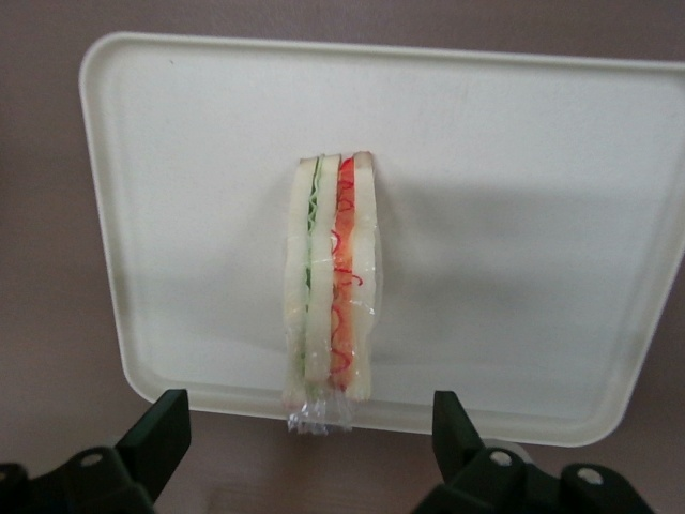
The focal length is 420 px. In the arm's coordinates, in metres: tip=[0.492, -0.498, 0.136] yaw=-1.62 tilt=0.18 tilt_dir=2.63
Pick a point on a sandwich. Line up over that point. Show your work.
Sandwich: at (331, 289)
Going straight down, the gripper lands at: (327, 339)
Gap right in the image ~ 0.001 m
Gap up in the image ~ 0.020 m
Image right, in the arm's axes = (cos(yaw), sin(yaw)) = (cos(-1.62), sin(-1.62)) = (-0.049, -0.999)
Image up, in the arm's axes = (-sin(yaw), cos(yaw)) = (0.999, -0.049)
Move = gap right * image right + gap up * image up = 0.001 * (-0.049, -0.999) + 0.020 * (0.999, -0.049) = (0.020, -0.002) m
Target = tip + move = (0.492, -0.498) + (0.020, -0.002) = (0.512, -0.500) m
Distance to move = sqrt(0.020**2 + (-0.002)**2) = 0.02010 m
Lined up to begin with (within 0.02 m)? 0.02010 >= 0.02, so no
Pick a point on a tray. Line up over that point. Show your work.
Tray: at (514, 213)
Going straight down, the gripper lands at: (327, 339)
Gap right in the image ~ 0.111 m
Gap up in the image ~ 0.045 m
Image right, in the arm's axes = (cos(yaw), sin(yaw)) = (cos(-1.62), sin(-1.62)) = (-0.049, -0.999)
Image up, in the arm's axes = (-sin(yaw), cos(yaw)) = (0.999, -0.049)
Move = gap right * image right + gap up * image up = 0.111 * (-0.049, -0.999) + 0.045 * (0.999, -0.049) = (0.040, -0.113) m
Target = tip + move = (0.492, -0.498) + (0.040, -0.113) = (0.532, -0.611) m
Distance to move = sqrt(0.040**2 + (-0.113)**2) = 0.120 m
Lined up to begin with (within 0.02 m)? 0.120 >= 0.02, so no
